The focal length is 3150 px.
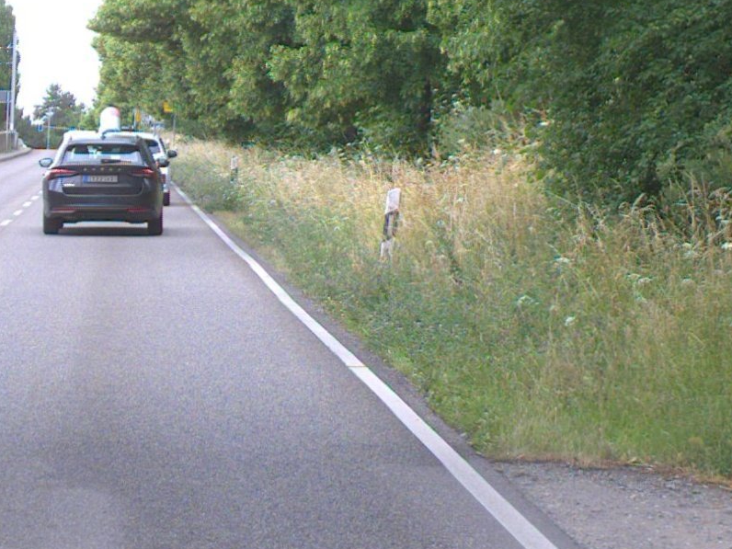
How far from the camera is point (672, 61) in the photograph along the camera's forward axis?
859 inches

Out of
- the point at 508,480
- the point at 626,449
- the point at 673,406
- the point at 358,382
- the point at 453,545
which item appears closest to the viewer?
the point at 453,545

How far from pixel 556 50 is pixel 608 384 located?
184 inches

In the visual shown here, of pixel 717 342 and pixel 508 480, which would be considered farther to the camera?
pixel 717 342

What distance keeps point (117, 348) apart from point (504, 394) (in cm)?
443

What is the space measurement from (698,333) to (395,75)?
895 inches

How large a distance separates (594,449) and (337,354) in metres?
6.88

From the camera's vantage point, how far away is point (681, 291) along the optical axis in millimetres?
19083

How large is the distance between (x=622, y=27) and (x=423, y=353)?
2.55m

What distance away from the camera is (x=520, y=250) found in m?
23.5

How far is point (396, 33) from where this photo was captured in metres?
38.9

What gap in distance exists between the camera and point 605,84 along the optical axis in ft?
75.8

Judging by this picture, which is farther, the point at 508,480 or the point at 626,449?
the point at 626,449

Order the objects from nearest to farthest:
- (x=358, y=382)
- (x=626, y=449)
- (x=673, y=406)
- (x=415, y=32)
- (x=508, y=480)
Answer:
(x=508, y=480)
(x=626, y=449)
(x=673, y=406)
(x=358, y=382)
(x=415, y=32)

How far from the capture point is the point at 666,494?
1438cm

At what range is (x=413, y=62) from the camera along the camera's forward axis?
3937 centimetres

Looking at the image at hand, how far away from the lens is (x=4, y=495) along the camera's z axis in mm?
13280

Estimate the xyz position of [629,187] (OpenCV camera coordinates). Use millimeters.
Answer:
(1832, -604, 22070)

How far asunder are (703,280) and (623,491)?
5.61m

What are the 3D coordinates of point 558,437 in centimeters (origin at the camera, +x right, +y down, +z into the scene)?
(93, 78, 1529)

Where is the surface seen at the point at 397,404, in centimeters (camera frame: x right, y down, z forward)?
(18, 73, 1809)

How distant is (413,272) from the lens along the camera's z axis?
24.9 m

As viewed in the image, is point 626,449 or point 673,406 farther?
point 673,406
